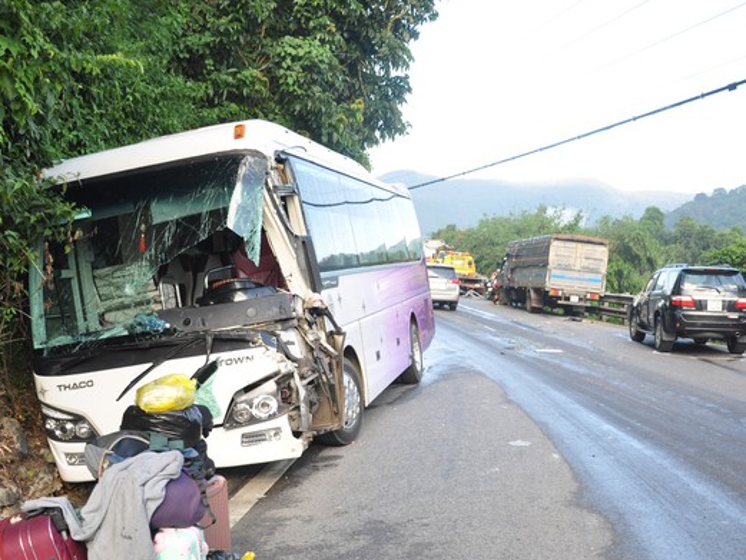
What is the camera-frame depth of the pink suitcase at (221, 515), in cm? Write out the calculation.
Edges: (216, 475), (216, 550)
Physical size across the line of sight ≈ 40.5 cm
Size in the image = 550 - 475 = 75 px
Focal length ≈ 750 px
Distance = focal length × physical size / size in the image = 750 × 40.5 / 75 = 405.0 cm
